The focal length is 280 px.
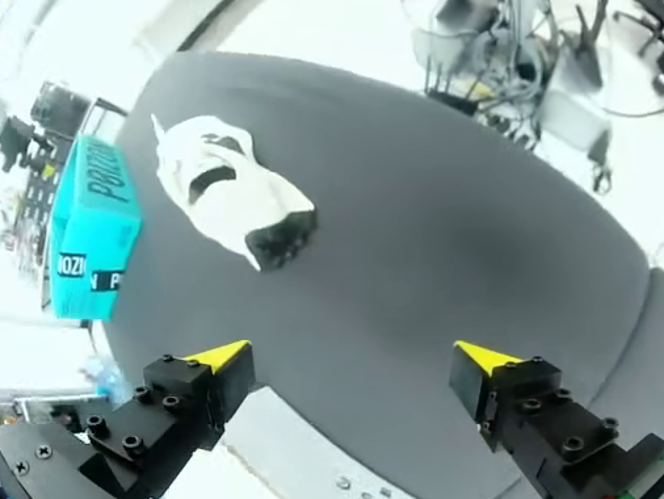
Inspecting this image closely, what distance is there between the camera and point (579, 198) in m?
0.179

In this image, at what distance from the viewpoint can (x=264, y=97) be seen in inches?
13.94

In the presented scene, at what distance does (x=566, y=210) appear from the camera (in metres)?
0.185

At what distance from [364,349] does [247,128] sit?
0.325m

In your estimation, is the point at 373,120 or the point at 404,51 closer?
the point at 373,120

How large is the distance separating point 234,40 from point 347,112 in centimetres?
242.0

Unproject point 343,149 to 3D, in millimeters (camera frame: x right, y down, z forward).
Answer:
(11, -108, 286)

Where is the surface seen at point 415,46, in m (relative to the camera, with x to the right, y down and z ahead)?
(0.307, -0.786, 0.827)

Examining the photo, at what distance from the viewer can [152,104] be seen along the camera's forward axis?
559mm

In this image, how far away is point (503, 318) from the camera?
0.199 m

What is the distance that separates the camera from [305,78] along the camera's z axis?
0.329m

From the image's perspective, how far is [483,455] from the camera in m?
0.179

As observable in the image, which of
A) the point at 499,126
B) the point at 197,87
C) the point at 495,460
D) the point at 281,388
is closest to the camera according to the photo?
the point at 495,460

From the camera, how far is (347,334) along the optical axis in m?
0.255

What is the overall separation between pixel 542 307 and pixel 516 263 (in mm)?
48

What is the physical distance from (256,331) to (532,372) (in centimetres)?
28.3

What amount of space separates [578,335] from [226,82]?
0.612 meters

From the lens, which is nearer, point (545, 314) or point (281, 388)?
point (545, 314)

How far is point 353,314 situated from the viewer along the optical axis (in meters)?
0.256

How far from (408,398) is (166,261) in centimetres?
39.8

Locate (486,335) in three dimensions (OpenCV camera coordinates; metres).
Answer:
(0.131, 0.075, 0.203)

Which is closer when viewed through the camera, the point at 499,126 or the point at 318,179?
the point at 318,179

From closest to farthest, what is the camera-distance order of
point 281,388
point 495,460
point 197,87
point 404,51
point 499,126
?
point 495,460 < point 281,388 < point 197,87 < point 499,126 < point 404,51
